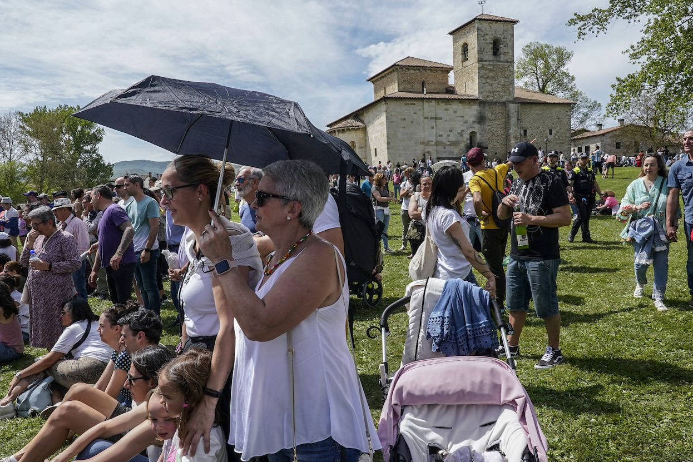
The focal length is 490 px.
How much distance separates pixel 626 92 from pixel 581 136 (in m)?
56.2

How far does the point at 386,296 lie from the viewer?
8276mm

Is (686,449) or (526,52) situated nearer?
(686,449)

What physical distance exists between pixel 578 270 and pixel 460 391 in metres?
7.33

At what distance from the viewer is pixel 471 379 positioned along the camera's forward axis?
2.92 meters

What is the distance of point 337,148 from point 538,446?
6.02 ft

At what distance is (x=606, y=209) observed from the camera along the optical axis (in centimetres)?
1660

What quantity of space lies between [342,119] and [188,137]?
57.4 metres

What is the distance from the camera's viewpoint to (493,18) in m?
51.5

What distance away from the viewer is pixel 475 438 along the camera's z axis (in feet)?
9.27

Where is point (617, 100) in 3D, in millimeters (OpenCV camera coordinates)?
(10627, -5123, 19418)

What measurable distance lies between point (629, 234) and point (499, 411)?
490 cm

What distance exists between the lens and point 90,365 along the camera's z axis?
4.60 m

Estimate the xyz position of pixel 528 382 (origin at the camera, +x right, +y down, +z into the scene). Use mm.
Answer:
(1670, 1393, 4486)

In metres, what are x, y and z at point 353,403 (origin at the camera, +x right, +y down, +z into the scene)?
(0.03, 0.66, 1.86)

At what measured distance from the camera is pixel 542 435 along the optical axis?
255 centimetres

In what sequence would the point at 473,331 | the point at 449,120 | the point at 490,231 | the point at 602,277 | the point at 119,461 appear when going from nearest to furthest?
the point at 119,461, the point at 473,331, the point at 490,231, the point at 602,277, the point at 449,120

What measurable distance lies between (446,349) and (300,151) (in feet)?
5.64

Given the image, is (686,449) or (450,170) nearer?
(686,449)

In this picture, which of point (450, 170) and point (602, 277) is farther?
point (602, 277)

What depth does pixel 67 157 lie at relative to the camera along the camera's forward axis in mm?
60606

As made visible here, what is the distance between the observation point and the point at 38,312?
5.63 meters

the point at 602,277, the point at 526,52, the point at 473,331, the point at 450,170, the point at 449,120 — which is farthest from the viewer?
the point at 526,52
